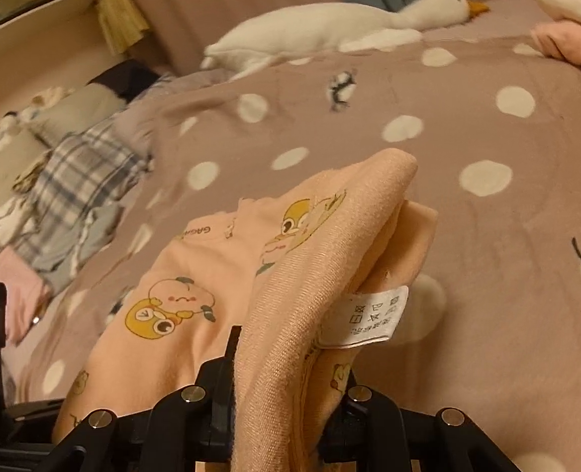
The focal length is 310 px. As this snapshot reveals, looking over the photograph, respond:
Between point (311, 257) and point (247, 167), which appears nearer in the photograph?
point (311, 257)

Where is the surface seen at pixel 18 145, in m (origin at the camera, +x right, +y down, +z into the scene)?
(-1.082, -0.392, 0.843)

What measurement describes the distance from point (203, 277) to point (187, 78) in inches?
44.91

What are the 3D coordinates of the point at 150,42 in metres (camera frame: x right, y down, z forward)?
(-0.729, -1.056, 1.297)

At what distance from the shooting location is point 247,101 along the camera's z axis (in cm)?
58.8

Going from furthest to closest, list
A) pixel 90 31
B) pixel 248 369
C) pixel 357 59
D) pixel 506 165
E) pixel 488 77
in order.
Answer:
pixel 90 31, pixel 357 59, pixel 488 77, pixel 506 165, pixel 248 369

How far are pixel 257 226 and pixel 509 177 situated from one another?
27.0 centimetres

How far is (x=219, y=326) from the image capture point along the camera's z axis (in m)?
0.148

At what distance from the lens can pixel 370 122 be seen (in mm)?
463

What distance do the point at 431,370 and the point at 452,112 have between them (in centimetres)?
37.1

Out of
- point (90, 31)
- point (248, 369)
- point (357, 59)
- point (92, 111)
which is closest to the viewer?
point (248, 369)

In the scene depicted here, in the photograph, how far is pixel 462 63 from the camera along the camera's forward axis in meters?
0.399

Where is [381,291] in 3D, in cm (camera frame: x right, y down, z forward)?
(3.0, 1.8, 9.7)

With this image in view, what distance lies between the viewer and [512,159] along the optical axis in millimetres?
280

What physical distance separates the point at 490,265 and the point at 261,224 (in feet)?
0.590

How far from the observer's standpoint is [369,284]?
96mm

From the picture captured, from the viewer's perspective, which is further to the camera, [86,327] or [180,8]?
[180,8]

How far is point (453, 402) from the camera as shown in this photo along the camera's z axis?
150 millimetres

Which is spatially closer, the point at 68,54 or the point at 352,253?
the point at 352,253

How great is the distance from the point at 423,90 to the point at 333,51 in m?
0.267

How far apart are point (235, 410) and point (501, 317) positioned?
0.633 feet

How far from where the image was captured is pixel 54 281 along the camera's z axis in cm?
57.8

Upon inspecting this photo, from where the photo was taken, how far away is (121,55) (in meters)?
1.327
